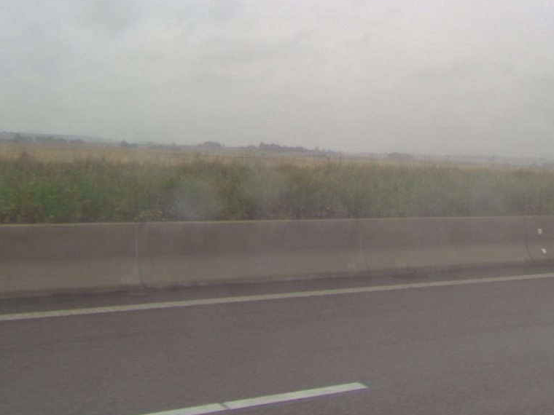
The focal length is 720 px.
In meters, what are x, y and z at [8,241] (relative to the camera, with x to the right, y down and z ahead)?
(-3.19, 0.38, 8.80)

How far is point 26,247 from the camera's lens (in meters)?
8.87

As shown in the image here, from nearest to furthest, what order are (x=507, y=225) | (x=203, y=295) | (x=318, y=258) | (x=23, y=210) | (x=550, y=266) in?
(x=203, y=295)
(x=23, y=210)
(x=318, y=258)
(x=550, y=266)
(x=507, y=225)

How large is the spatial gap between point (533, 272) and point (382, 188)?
2905 mm

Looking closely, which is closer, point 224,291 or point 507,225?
point 224,291

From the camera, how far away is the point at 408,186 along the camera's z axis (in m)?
12.2

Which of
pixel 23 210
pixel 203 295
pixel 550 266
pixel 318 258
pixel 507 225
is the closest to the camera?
pixel 203 295

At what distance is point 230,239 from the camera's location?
1016 centimetres

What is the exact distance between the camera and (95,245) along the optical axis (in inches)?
364

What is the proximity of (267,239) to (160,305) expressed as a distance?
5.78ft

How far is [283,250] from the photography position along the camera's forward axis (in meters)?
10.5

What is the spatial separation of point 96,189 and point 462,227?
19.9 ft

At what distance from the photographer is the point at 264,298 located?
840cm

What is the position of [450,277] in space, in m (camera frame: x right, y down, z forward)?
(2.52, 0.96, 10.25)

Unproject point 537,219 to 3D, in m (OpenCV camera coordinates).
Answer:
(4.80, 0.21, 12.93)

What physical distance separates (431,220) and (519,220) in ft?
6.45

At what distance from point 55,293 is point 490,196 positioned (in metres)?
7.90

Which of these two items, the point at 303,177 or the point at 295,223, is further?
the point at 303,177

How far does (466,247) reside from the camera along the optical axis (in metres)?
12.0

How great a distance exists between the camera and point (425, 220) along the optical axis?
11.8m

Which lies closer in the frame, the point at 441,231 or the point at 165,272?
the point at 165,272

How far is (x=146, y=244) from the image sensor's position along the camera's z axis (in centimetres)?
953

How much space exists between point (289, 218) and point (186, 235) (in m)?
1.61
